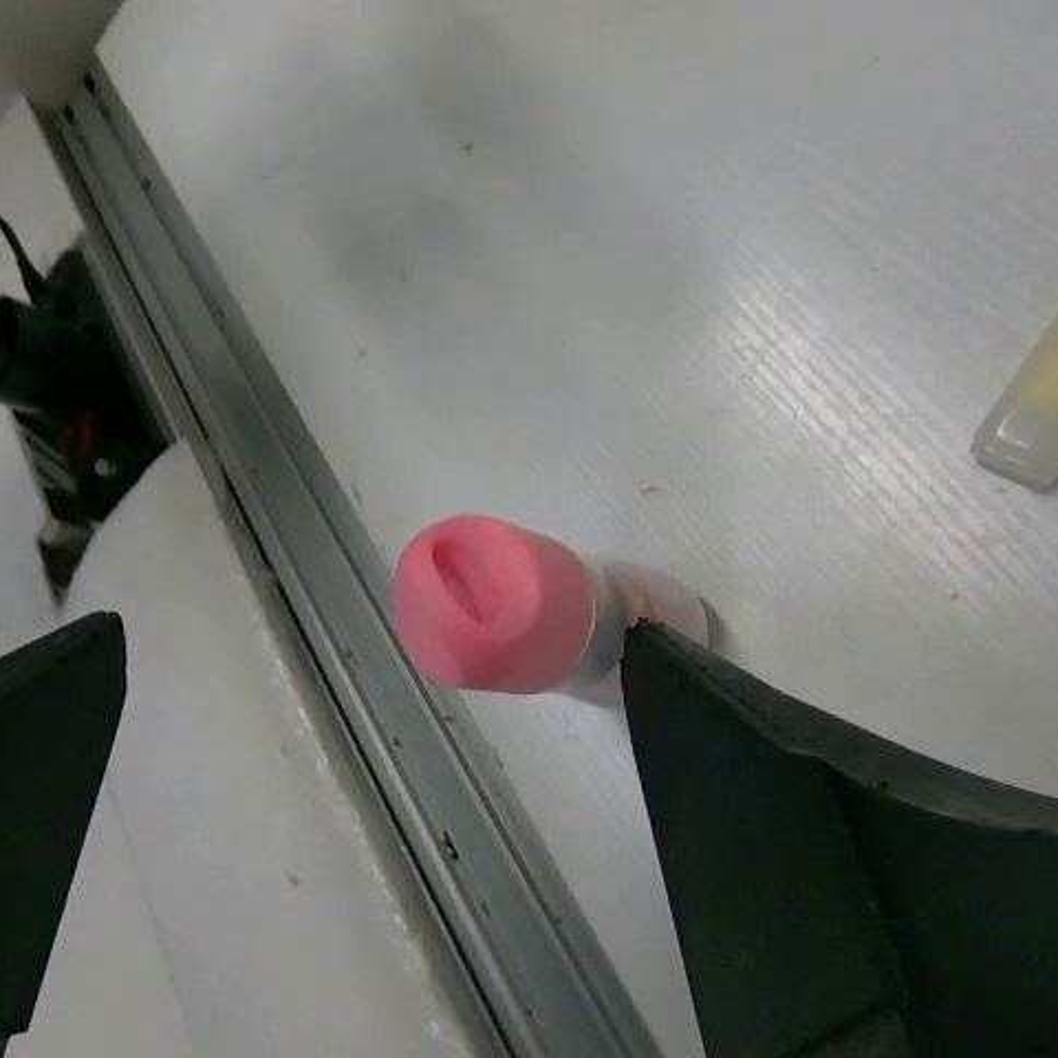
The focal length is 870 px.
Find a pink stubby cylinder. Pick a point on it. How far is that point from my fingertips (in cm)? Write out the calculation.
Where the fingertips would meet: pixel (371, 634), depth ≈ 14.9 cm
Pink stubby cylinder: pixel (501, 607), depth ≈ 19.3 cm
Ahead = object depth - fingertip depth = 19.3 - 14.9 = 4.4 cm
Right of the fingertips ≈ 2.7 cm
Down from the fingertips ≈ 0.0 cm
Total distance = √(ahead² + right² + down²) = √(4.4² + 2.7² + 0.0²) = 5.2 cm
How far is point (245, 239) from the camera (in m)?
0.481
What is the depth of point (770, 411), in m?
0.288
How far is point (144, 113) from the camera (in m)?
0.573
